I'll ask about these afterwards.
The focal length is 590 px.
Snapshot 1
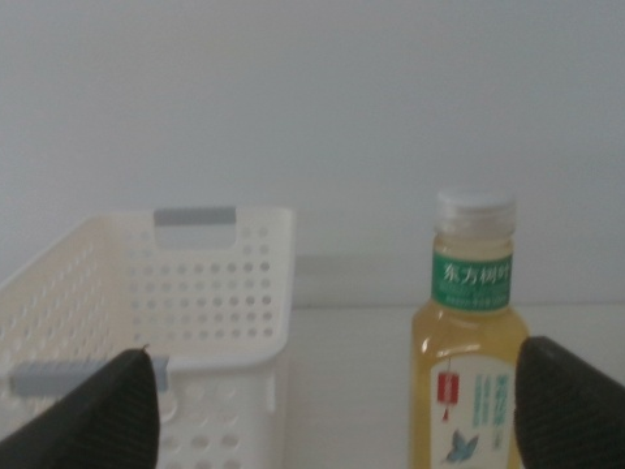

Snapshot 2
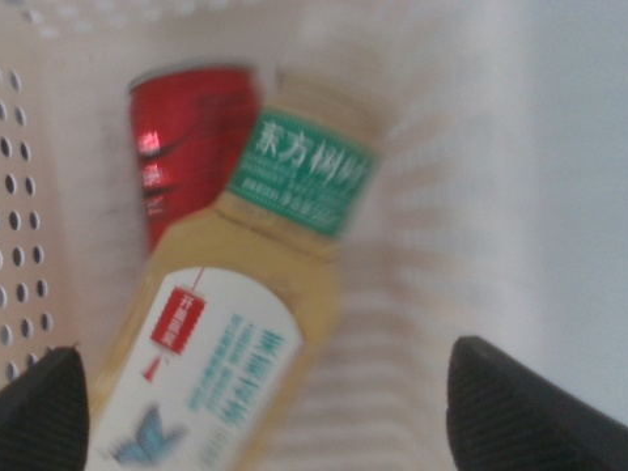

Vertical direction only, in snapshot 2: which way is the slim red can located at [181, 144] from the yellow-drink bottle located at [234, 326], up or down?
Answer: up
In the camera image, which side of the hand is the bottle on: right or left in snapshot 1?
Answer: right
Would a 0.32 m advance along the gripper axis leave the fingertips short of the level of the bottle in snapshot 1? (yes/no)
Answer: no
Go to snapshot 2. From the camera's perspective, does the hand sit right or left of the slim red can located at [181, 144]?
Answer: right
